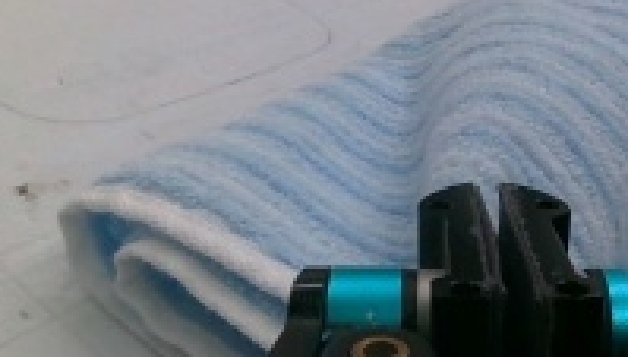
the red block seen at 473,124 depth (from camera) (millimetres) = red block not found
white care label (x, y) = no white care label in view
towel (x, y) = 541,102
